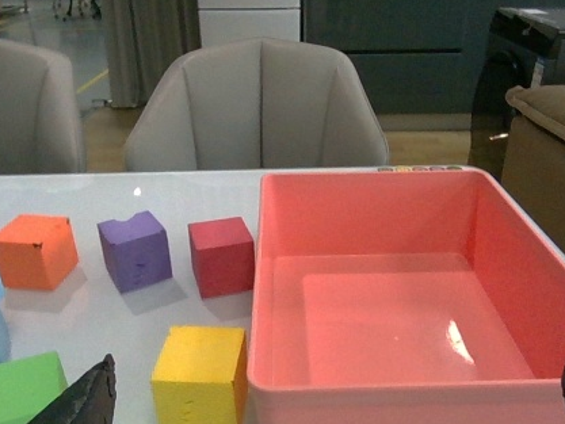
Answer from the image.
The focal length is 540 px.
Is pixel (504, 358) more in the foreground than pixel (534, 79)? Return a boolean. true
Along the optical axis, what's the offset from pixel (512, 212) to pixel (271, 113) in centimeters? 55.9 centimeters
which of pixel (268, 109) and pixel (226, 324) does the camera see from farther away pixel (268, 109)
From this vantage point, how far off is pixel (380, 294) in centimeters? 56.2 centimeters
